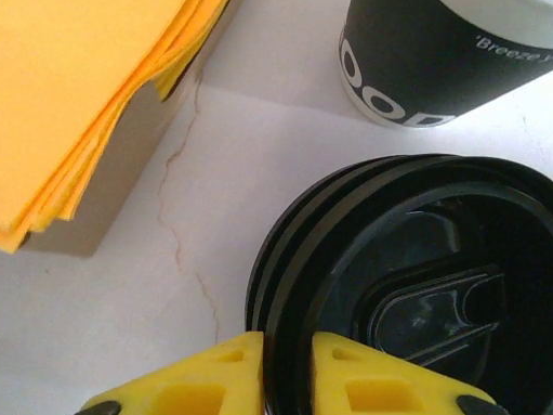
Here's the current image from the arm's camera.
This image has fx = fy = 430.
the point at (472,197) vs the point at (96,4) nearer camera = The point at (472,197).
the point at (265,204) depth from viewpoint = 7 inches.
range the point at (265,204) to the point at (472,197) = 4 inches.
camera depth of the point at (249,63) = 7 inches.
closer to viewer the point at (157,147) vs the point at (214,402) = The point at (214,402).
the point at (214,257) depth value = 7 inches.
